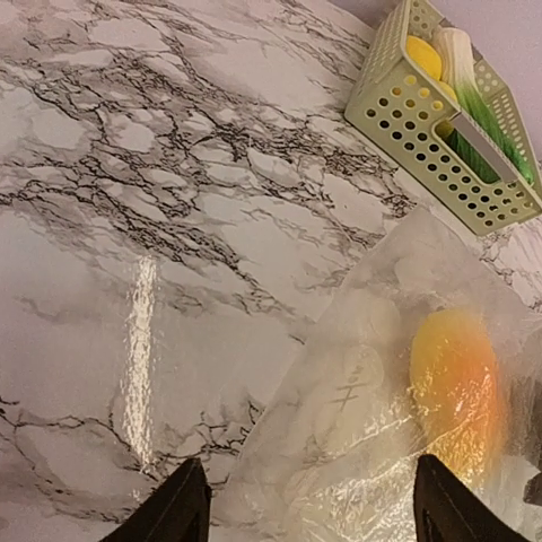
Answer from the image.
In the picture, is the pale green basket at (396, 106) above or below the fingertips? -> Above.
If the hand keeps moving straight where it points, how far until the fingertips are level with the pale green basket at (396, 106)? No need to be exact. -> Around 25 centimeters.
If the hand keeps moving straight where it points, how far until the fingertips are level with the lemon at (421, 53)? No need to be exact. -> Around 35 centimeters.
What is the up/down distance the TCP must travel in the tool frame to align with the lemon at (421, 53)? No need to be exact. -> Up by 16 centimeters.
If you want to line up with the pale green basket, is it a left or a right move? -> Right.
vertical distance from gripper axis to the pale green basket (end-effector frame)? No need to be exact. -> Up by 10 centimeters.
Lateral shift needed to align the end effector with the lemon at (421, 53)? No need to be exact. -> Right by 12 centimeters.
